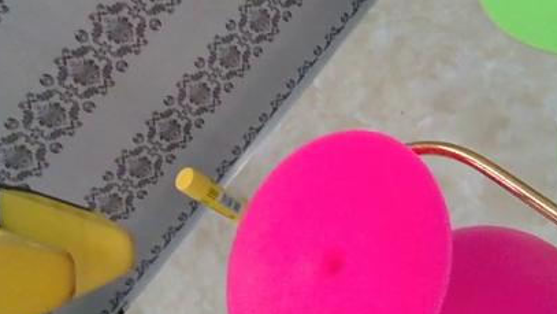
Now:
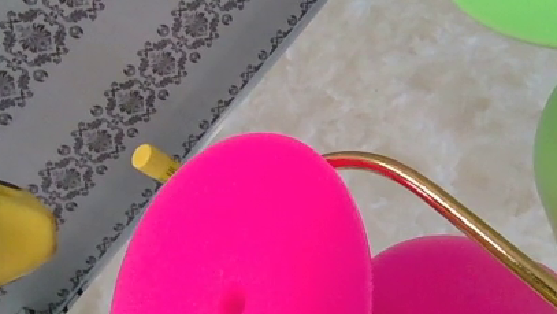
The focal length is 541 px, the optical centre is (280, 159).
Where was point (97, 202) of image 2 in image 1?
[137, 225]
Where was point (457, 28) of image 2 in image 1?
[476, 53]
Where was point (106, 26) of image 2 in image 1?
[148, 60]
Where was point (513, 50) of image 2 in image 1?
[530, 72]
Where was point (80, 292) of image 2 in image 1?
[121, 313]
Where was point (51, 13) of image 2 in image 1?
[100, 49]
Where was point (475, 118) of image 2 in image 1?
[497, 136]
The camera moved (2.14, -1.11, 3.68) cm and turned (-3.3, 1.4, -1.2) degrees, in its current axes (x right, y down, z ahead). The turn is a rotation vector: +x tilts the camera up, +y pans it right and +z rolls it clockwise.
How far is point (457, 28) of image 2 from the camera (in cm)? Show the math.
In image 1: (476, 53)
Lens distortion: small
Corrected for the turn = (476, 53) rotated by (3.3, -1.4, 1.2) degrees = (466, 25)
Parallax in x = 466 - 457 = 9 px, too small to triangulate
Estimated depth ≈ 51.7 cm
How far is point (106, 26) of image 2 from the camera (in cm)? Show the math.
In image 1: (148, 60)
Lens distortion: small
Corrected for the turn = (148, 60) rotated by (3.3, -1.4, 1.2) degrees = (135, 24)
Parallax in x = 135 - 106 = 29 px
Pixels from centre = 135 - 280 = -145 px
Depth = (focal length · move right - pixels from centre · move ahead) / parallax = (541 · 2.14 - (-145) · 3.68) / 29 = (1157.74 - (-533.6)) / 29 = 1691.34 / 29 = 58.3 cm
